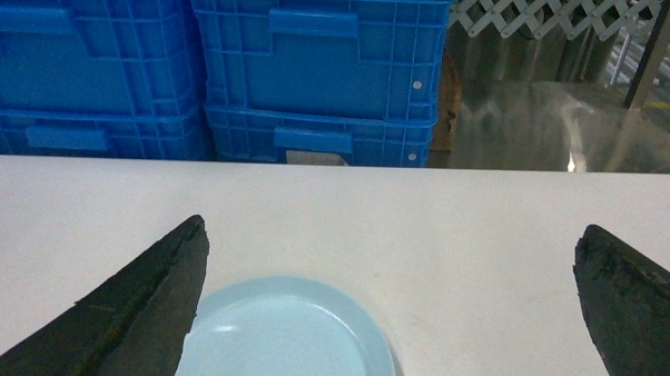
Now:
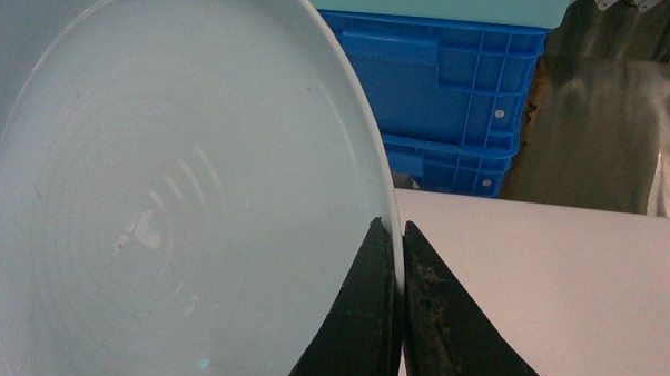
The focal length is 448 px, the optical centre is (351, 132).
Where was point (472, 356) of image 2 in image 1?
on the gripper
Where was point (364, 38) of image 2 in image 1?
[291, 15]
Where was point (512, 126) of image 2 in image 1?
[429, 96]
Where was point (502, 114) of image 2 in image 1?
[419, 84]
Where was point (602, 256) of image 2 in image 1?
[518, 202]
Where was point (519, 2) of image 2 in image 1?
out of view
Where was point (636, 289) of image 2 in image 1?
[548, 224]
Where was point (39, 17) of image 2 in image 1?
out of view
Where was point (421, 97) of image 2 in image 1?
[346, 73]
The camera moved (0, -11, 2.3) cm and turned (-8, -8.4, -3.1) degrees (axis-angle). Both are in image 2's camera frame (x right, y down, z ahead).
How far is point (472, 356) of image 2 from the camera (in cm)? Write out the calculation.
Same point in image 1: it moves with the camera, so can't triangulate
Depth by eye ≈ 6.4 cm
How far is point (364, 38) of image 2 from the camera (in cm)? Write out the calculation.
Same point in image 1: (291, 15)
Lens distortion: small
Without the rotation = (291, 15) rotated by (8, 8.4, 3.1) degrees = (364, -55)
Disparity in y = -55 − 38 = -93 px
Pixels from centre = -55 − 132 = -187 px
Depth = (focal length × move down − pixels from centre × move ahead) ÷ disparity = (448 × (-11) − (-187) × 2.3) ÷ (-93) = (-4928 − (-430.1)) ÷ (-93) = -4497.9 ÷ (-93) = 48.4 cm
